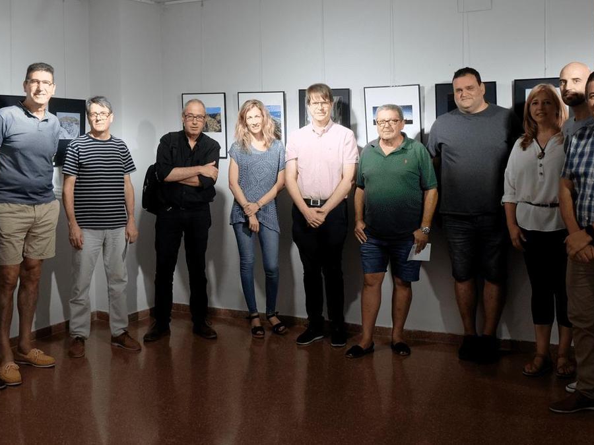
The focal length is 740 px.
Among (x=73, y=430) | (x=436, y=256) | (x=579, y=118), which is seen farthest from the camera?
(x=436, y=256)

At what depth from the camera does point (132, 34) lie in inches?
239

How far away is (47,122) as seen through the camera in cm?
469

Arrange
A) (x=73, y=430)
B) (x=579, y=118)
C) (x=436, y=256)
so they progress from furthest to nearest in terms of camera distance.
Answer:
(x=436, y=256) → (x=579, y=118) → (x=73, y=430)

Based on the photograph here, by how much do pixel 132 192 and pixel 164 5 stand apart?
1.94 metres

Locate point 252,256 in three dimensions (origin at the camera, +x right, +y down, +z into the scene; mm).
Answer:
(-337, 259, 5613)

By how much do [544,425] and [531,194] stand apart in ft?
4.60

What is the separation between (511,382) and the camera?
14.7ft

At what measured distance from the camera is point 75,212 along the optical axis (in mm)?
5086

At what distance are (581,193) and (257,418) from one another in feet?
6.68

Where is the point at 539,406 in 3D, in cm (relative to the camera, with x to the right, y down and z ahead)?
(132, 100, 405)

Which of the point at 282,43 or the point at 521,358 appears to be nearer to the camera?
the point at 521,358

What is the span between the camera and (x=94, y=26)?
6.00 metres

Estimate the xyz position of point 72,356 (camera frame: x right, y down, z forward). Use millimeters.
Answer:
(-1530, 912, 5035)

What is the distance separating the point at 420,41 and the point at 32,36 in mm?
2832

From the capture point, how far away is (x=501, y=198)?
475 cm

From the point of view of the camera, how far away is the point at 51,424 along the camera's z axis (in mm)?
3830

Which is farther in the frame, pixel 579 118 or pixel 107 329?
pixel 107 329

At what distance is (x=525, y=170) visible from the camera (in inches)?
177

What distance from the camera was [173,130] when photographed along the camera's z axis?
6320 mm

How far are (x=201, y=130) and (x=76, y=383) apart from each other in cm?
208

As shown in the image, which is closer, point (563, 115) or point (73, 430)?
point (73, 430)

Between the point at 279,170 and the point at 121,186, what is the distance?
1144 millimetres
